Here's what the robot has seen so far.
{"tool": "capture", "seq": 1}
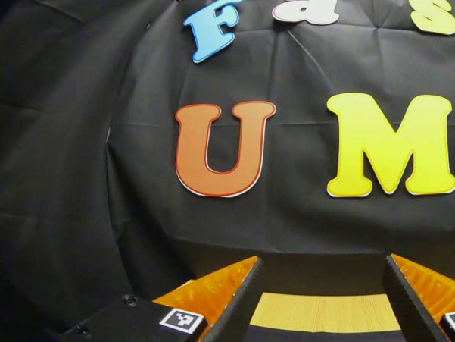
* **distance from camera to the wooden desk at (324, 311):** 0.497m
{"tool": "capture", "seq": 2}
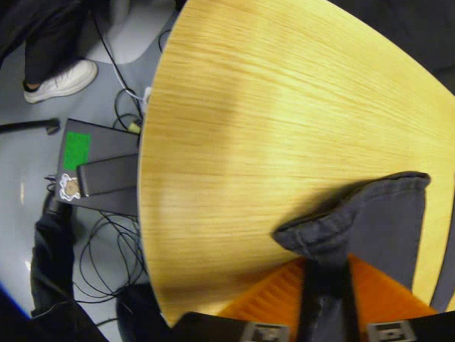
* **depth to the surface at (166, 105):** 0.106m
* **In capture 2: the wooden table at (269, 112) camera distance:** 0.126m
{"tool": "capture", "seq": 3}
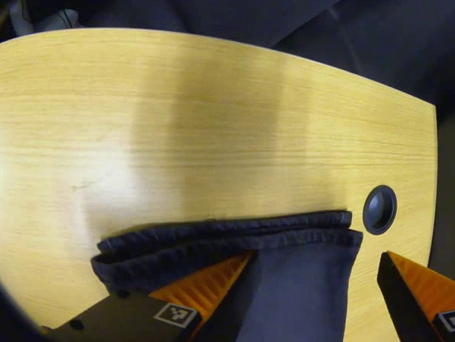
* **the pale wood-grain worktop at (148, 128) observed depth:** 0.144m
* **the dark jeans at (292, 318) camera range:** 0.169m
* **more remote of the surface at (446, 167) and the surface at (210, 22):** The surface at (210, 22)
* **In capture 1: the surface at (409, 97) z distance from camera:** 0.454m
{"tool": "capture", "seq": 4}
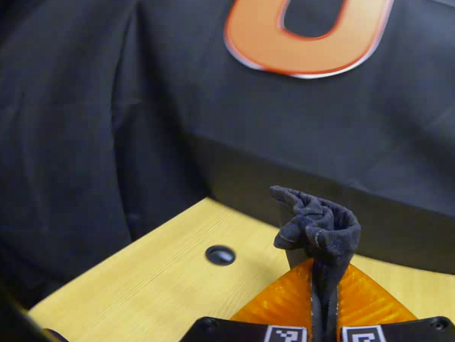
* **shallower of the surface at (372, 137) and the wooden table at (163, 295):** The surface at (372, 137)
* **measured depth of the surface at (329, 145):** 0.313m
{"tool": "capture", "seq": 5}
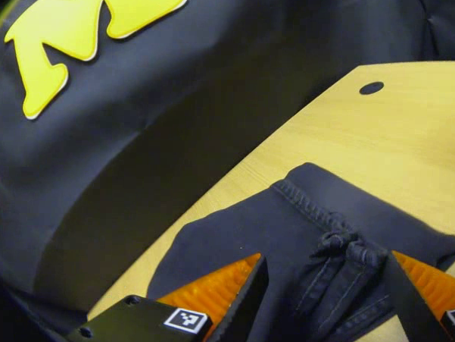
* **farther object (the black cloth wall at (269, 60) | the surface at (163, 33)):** The black cloth wall at (269, 60)
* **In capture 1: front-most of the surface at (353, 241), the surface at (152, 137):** The surface at (353, 241)
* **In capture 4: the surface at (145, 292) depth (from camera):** 0.324m
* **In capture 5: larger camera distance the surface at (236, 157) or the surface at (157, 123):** The surface at (236, 157)
